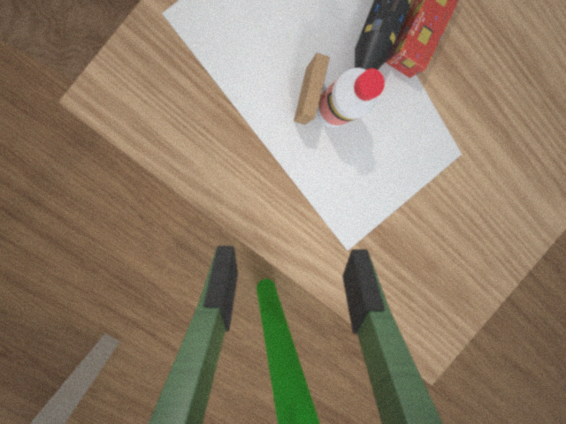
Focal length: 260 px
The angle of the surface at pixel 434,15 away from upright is 90 deg.
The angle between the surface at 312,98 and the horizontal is 0 deg.
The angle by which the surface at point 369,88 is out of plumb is 90 deg.
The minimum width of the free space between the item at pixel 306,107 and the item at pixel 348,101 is 0.009m.
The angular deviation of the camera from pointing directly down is 13 deg.
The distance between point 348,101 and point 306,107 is 0.056m.
